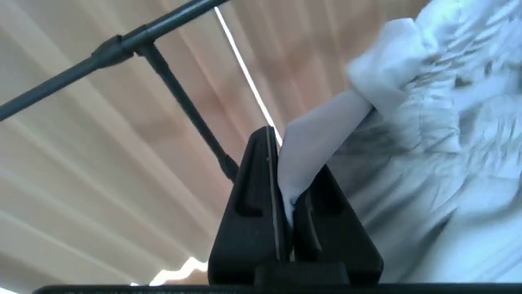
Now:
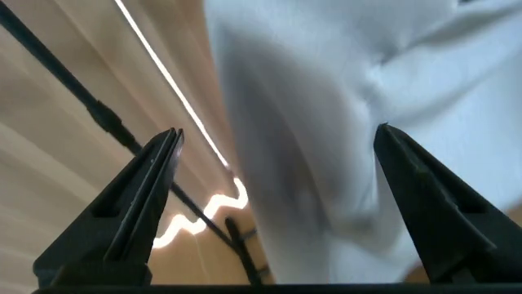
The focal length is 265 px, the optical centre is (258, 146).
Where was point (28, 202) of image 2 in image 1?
[151, 211]
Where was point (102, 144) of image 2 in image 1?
[211, 174]
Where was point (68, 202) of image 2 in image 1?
[176, 215]
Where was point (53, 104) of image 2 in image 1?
[183, 141]
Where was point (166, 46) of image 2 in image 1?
[277, 102]
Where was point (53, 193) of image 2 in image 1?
[168, 207]
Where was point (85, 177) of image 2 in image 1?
[193, 198]
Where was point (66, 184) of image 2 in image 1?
[178, 201]
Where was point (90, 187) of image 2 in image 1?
[195, 206]
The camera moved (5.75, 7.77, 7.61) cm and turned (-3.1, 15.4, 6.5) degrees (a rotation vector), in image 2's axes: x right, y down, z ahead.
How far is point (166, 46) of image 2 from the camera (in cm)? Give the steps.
Match in image 1: (277, 102)
Lens distortion: small
With the camera's turn undone = (277, 102) rotated by (3.1, -15.4, -6.5) degrees = (199, 88)
Parallax in y = 88 − 46 = 42 px
Pixels from centre = 88 − 146 = -58 px
Depth = (focal length × move down − pixels from centre × move ahead) ÷ parallax = (265 × 7.77 − (-58) × 7.61) ÷ 42 = (2059.05 − (-441.38)) ÷ 42 = 2500.43 ÷ 42 = 59.5 cm
